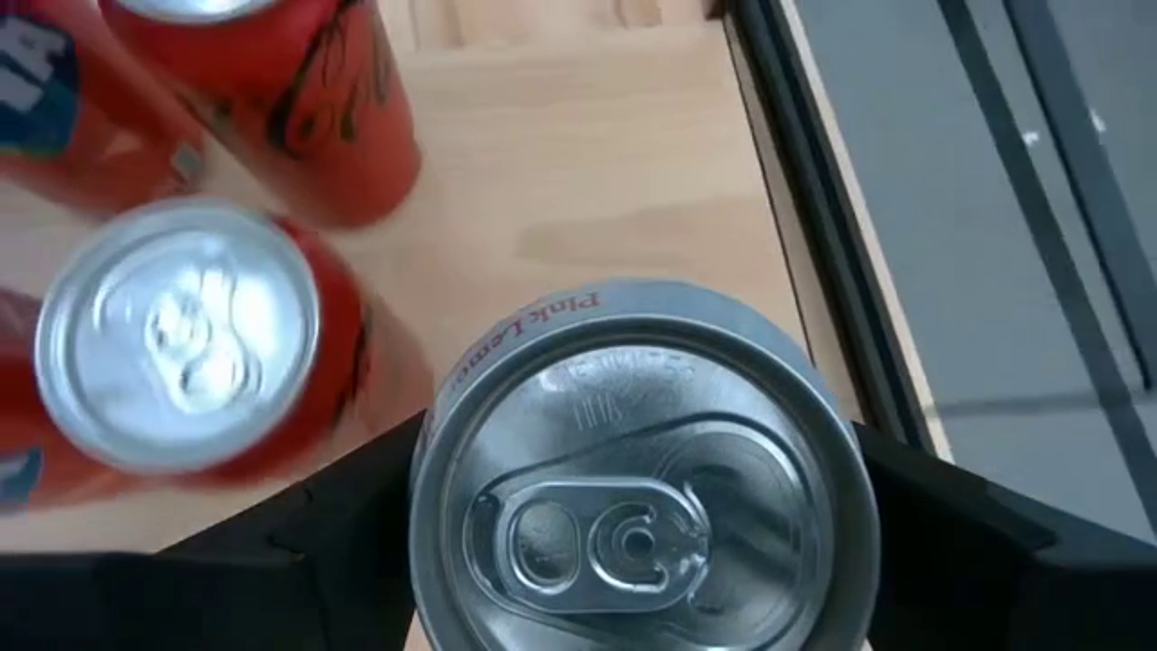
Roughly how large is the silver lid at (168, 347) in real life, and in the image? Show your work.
Actual size: about 5.8 cm
Endpoints: (75, 442), (283, 233)
Apparent size = sqrt((283 - 75)^2 + (442 - 233)^2) = 295 px
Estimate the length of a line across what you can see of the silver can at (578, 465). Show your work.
Actual size: about 5.4 cm
Endpoints: (414, 465), (863, 465)
Apparent size = 863 - 414 = 449 px
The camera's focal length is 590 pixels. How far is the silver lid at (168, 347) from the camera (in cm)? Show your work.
Depth = focal length * actual size / apparent size = 590 * 5.8 / 295 = 11.6 cm
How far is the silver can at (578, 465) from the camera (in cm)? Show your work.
Depth = focal length * actual size / apparent size = 590 * 5.4 / 449 = 7.1 cm
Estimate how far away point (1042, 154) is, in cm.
134.8
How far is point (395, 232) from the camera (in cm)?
25.6
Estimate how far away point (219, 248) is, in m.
0.123
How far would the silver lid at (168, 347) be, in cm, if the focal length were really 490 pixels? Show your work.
Depth = focal length * actual size / apparent size = 490 * 5.8 / 295 = 9.6 cm
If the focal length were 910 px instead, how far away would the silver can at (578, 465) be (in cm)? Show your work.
Depth = focal length * actual size / apparent size = 910 * 5.4 / 449 = 10.9 cm
